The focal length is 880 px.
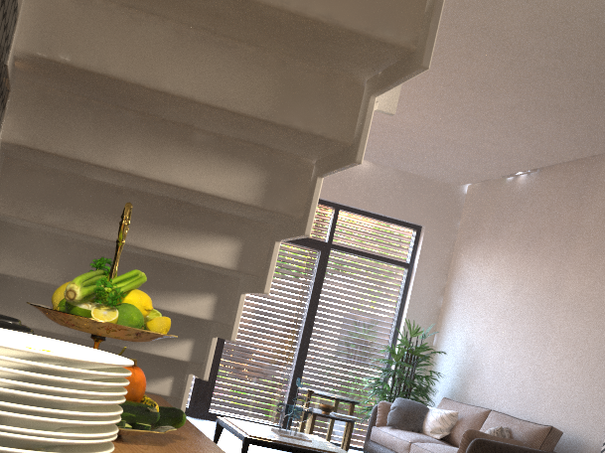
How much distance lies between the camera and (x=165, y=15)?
2113 millimetres

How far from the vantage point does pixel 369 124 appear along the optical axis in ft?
7.32

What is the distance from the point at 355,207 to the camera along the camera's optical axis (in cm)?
1092

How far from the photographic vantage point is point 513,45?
245 inches

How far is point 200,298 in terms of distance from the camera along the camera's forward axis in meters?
3.01

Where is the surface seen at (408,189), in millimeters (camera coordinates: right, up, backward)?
(1305, 451, -11134)

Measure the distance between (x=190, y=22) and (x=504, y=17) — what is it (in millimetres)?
4075

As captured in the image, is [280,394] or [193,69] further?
[280,394]

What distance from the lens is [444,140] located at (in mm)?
9009

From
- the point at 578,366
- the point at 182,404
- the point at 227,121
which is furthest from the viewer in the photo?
the point at 578,366

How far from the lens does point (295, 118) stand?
7.30 ft

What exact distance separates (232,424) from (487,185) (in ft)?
15.8

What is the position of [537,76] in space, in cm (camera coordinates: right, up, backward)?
(171, 108, -674)

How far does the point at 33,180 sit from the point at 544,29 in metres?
4.17

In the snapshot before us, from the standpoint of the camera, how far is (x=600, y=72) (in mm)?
6399

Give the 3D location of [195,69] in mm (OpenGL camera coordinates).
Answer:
(-261, 380, -2156)

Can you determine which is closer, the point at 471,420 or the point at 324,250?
the point at 471,420

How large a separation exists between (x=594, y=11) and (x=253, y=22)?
3.97 meters

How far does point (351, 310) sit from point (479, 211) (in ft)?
6.40

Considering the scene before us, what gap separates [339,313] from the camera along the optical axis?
35.9 ft

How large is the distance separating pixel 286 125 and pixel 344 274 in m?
8.83

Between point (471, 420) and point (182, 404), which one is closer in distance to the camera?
point (182, 404)

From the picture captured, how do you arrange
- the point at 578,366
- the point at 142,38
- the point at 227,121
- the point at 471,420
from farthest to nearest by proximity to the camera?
the point at 471,420 > the point at 578,366 > the point at 227,121 > the point at 142,38
